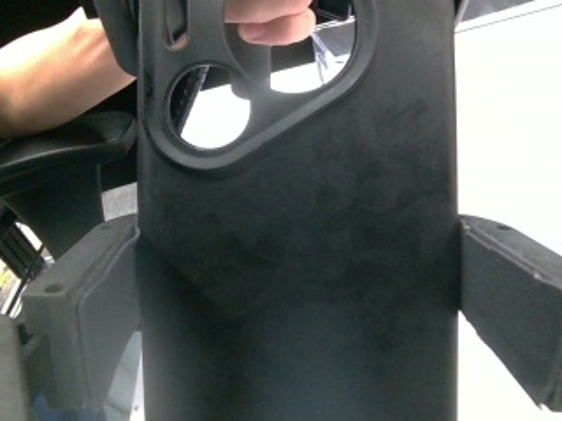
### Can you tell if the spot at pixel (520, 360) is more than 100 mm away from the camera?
No

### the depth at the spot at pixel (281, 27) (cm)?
The camera is 17.9 cm from the spot at pixel (281, 27).

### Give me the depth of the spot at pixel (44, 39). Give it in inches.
I'd say 11.5 in.

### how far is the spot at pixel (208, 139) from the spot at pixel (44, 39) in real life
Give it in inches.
6.0 in

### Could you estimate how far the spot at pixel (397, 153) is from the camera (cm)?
I'd say 8.5 cm.

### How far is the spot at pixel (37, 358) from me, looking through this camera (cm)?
The spot at pixel (37, 358) sits about 5.9 cm away.

